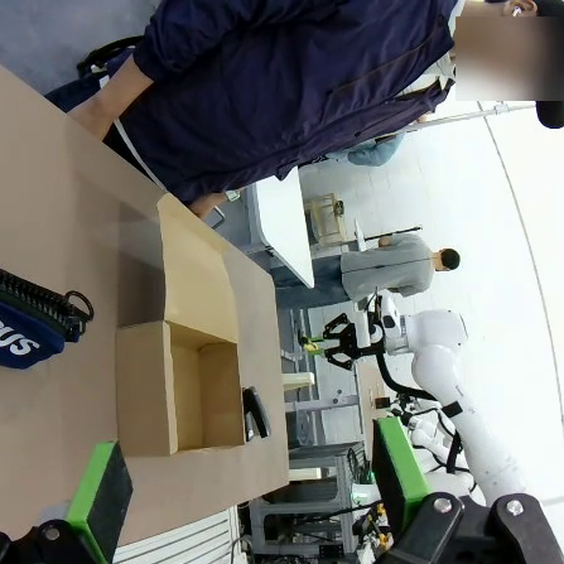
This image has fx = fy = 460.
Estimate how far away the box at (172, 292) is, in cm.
75.2
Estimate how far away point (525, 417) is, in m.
3.34
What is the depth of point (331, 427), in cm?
378.6
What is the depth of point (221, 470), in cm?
84.9
